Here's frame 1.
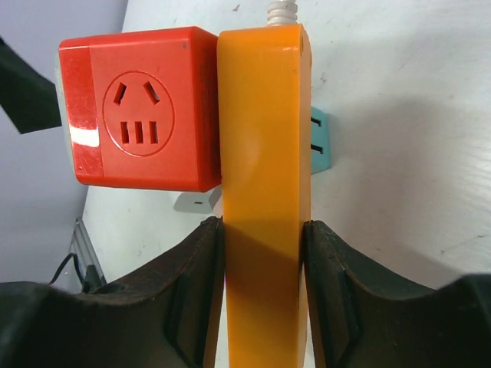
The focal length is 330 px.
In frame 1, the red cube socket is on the left.
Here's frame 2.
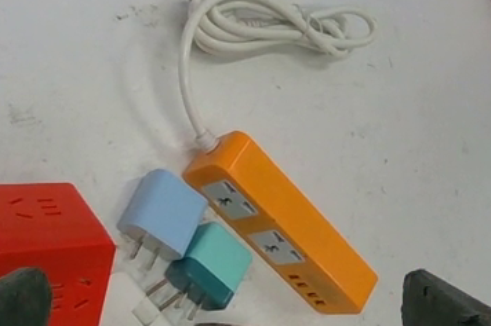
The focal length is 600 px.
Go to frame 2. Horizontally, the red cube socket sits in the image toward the left.
